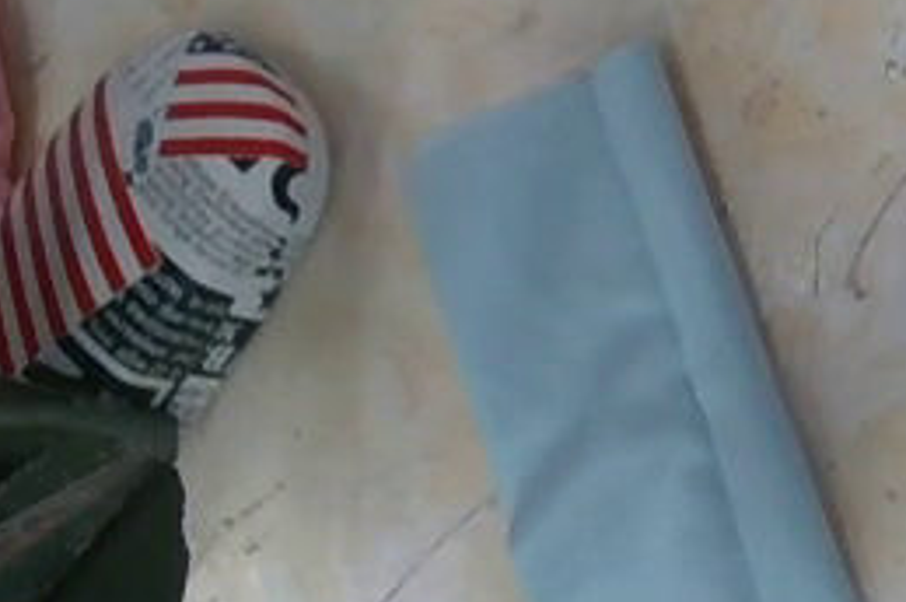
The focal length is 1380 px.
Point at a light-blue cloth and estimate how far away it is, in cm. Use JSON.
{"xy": [680, 561], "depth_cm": 27.2}
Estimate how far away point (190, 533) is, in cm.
30.7
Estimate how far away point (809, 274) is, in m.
0.27
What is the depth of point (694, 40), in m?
0.27
